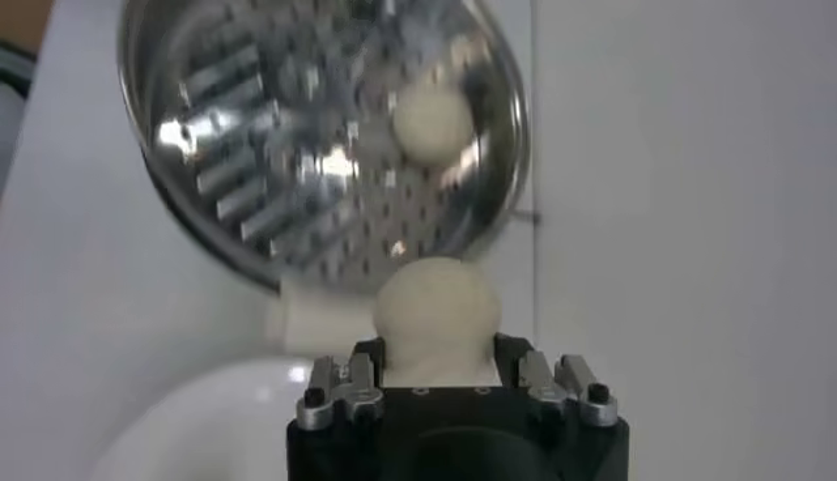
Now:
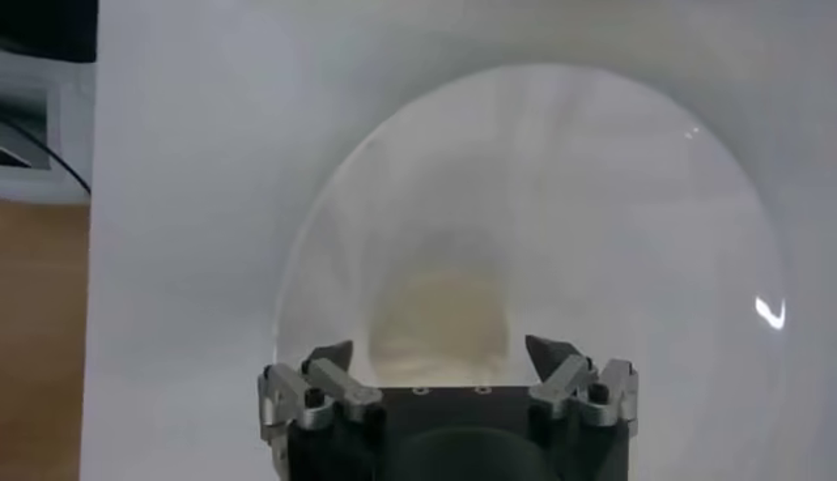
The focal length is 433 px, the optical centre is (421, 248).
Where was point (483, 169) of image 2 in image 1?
[222, 391]
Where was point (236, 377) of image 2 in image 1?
out of view
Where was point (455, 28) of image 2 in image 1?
[209, 306]
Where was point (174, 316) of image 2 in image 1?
out of view
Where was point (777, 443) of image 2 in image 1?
out of view
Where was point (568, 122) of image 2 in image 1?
[278, 357]
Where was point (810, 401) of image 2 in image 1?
out of view
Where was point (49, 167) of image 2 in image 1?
out of view
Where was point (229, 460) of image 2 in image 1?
out of view
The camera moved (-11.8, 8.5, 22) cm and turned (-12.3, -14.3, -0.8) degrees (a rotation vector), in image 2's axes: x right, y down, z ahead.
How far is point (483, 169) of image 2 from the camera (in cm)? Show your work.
Same point in image 1: (222, 391)
Lens distortion: small
Without the rotation = (222, 391) rotated by (12.3, 14.3, 0.8) degrees = (346, 284)
Parallax in x = 346 - 483 = -137 px
Pixels from centre = 346 - 421 = -75 px
Depth = (focal length * move right - pixels from centre * move ahead) / parallax = (433 * (-11.8) - (-75) * 22) / (-137) = (-5109.4 - (-1650)) / (-137) = -3459.4 / (-137) = 25.3 cm
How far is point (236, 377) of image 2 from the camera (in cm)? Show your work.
Same point in image 1: out of view, so can't triangulate
Depth by eye: about 23.2 cm
